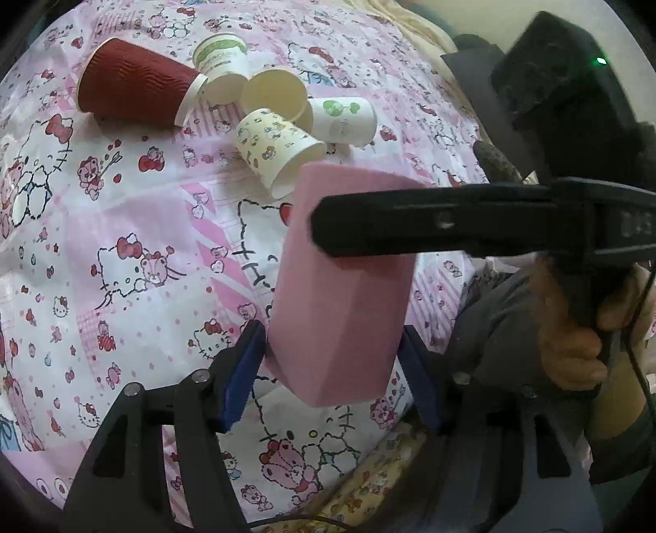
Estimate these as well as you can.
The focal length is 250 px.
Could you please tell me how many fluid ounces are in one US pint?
16 US fluid ounces.

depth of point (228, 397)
about 69 mm

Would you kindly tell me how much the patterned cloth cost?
I can't tell what the cloth cost from a photo.

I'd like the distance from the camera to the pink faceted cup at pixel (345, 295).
about 90 mm

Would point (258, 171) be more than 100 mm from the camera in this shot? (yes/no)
yes

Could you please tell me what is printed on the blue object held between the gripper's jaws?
The held object is pink, and looks plain.

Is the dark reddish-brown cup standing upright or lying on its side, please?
Lying on its side.

